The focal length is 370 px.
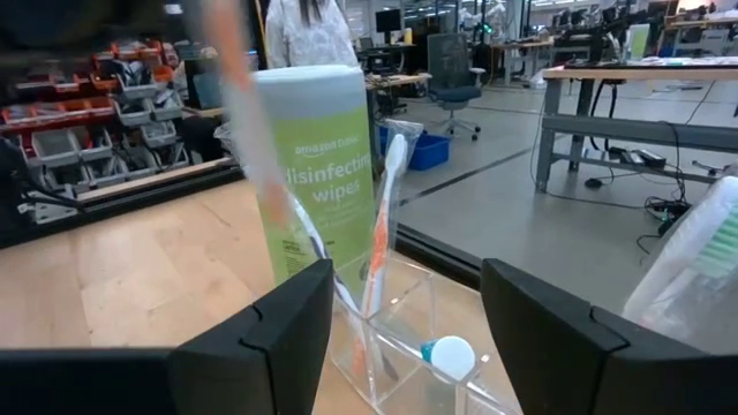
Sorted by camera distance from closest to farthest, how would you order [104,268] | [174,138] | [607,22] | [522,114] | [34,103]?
[104,268]
[34,103]
[174,138]
[607,22]
[522,114]

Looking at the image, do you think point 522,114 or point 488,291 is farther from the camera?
point 522,114

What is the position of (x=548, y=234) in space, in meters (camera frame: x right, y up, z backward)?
(1.018, -0.146, -2.131)

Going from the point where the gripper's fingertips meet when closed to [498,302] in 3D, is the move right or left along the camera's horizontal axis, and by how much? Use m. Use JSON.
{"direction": "right", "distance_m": 0.022}

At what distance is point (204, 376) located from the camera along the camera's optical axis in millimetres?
41

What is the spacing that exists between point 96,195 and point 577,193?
2763mm

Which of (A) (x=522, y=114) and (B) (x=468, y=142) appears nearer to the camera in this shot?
(B) (x=468, y=142)

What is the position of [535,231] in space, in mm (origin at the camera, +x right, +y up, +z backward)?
(967, -129, -2181)

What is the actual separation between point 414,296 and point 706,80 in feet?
7.279

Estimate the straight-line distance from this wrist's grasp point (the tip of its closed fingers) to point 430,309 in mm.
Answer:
256

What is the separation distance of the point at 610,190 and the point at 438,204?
47.58 inches

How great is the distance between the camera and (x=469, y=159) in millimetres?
3429

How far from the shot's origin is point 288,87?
26.4cm

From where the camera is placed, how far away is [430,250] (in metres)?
0.411

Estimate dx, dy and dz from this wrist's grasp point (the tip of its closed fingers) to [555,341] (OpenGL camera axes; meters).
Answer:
(0.025, -0.007, 0.039)

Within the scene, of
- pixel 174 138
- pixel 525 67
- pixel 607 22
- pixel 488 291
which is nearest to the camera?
pixel 488 291

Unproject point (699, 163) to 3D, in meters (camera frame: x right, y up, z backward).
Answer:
(1.935, 0.271, -2.174)

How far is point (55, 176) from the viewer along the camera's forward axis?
5.884 feet

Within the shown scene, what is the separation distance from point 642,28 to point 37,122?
3.318 m

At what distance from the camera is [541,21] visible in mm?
4920

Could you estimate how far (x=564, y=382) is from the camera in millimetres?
68

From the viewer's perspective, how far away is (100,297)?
398 mm

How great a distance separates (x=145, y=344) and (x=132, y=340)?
0.052ft

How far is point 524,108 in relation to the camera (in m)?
4.966

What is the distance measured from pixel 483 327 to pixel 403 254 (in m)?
0.141

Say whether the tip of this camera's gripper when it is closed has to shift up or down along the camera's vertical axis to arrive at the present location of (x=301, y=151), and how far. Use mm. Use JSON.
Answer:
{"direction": "up", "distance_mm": 62}

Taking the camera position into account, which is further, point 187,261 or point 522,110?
point 522,110
